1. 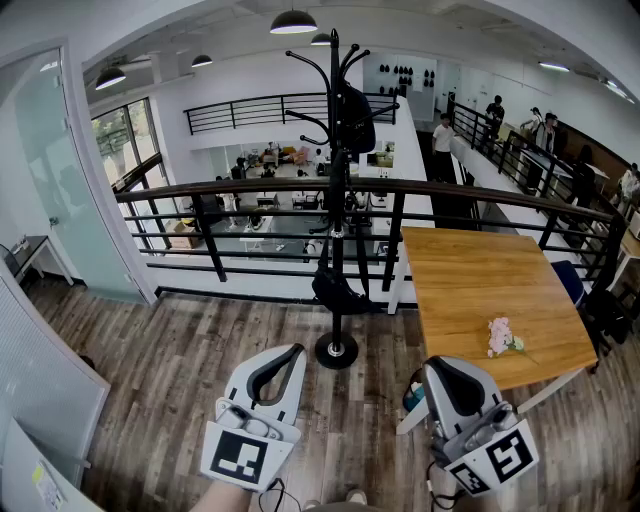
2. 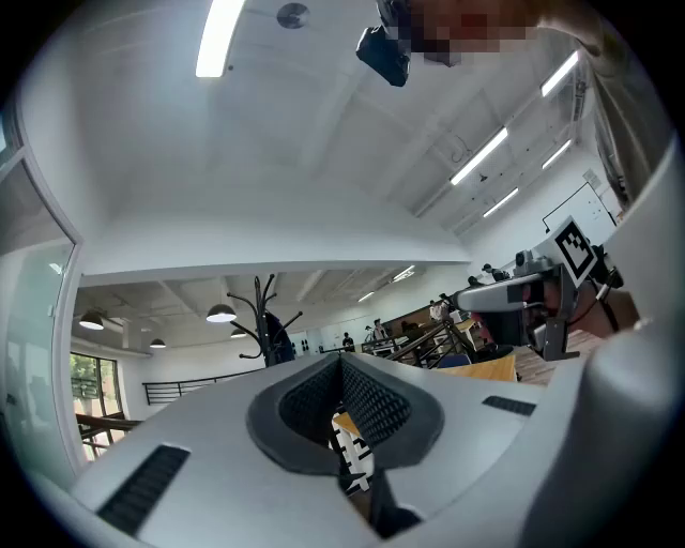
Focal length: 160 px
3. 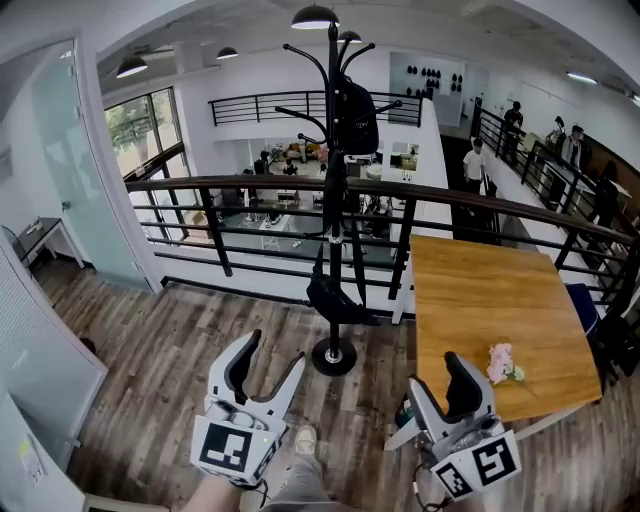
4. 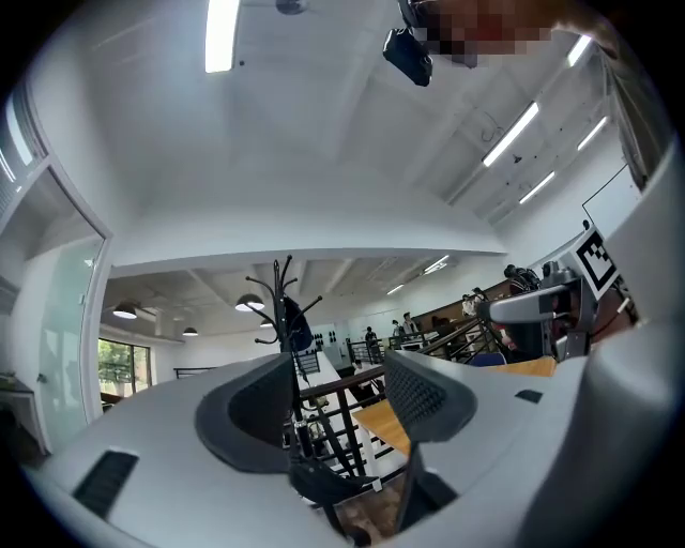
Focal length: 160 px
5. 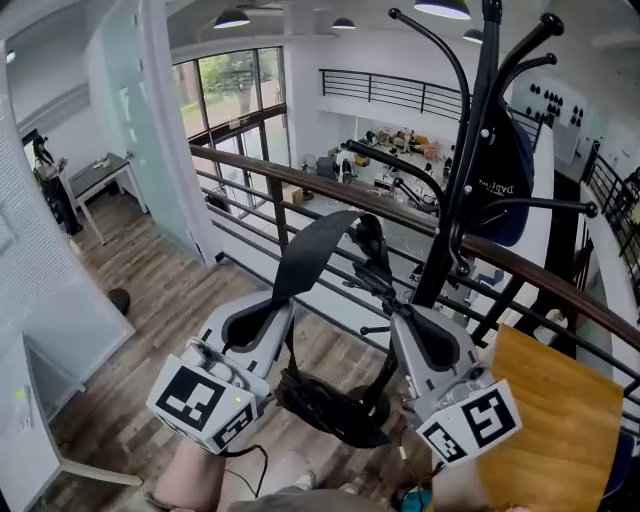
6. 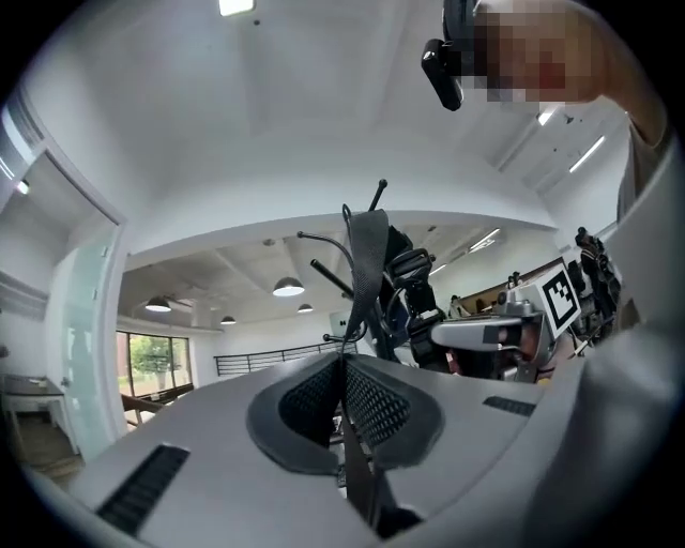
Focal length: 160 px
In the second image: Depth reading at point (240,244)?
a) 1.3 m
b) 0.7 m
a
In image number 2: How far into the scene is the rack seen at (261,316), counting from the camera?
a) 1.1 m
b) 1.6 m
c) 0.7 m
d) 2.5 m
c
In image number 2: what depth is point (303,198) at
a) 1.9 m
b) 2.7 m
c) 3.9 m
a
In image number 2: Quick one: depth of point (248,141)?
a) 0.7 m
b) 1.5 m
b
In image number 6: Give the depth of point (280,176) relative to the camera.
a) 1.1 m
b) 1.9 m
a
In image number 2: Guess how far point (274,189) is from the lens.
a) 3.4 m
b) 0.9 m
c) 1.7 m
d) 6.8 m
c
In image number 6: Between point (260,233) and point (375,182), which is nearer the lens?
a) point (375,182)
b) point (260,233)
b
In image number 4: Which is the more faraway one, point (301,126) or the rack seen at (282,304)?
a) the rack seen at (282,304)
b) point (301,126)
b
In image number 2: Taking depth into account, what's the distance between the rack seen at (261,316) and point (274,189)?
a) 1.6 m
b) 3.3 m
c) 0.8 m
a
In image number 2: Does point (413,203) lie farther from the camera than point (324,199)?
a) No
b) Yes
b
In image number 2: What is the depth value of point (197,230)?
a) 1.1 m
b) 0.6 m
a
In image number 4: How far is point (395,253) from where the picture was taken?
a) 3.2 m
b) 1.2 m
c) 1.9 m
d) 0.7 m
c
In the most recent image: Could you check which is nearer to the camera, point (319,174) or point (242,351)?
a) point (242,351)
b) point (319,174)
b
